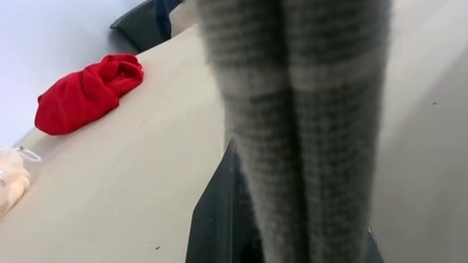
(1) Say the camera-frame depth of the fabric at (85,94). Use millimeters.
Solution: 489 millimeters
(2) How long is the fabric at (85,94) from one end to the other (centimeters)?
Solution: 17.8 centimeters
